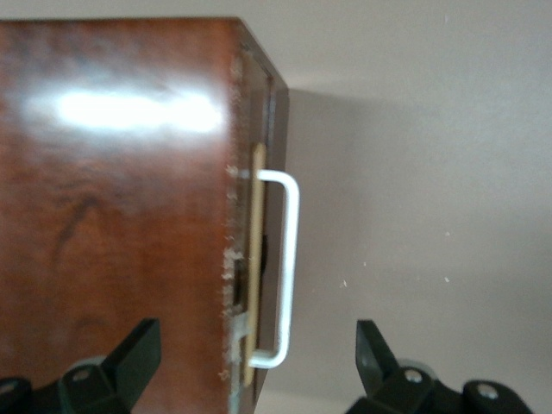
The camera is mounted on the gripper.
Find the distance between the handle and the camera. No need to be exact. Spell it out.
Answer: two hundred eighty-two millimetres
